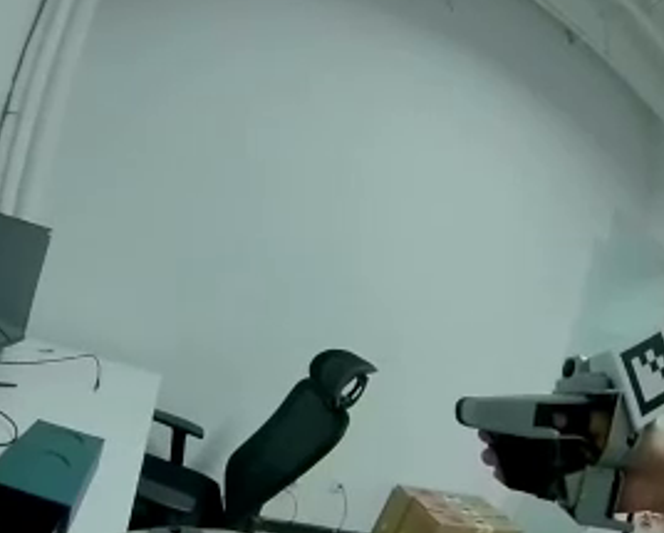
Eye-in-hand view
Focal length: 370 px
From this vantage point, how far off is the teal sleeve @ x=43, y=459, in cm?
Approximately 41.0 centimeters.
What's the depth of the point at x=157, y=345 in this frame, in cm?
Approximately 139.3 centimeters.
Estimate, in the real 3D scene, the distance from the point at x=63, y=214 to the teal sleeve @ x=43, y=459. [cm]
Approximately 117.0 centimeters.
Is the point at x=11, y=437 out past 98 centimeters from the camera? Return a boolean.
False
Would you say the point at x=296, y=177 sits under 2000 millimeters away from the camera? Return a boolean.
True
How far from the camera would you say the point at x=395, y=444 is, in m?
Approximately 1.858 meters.
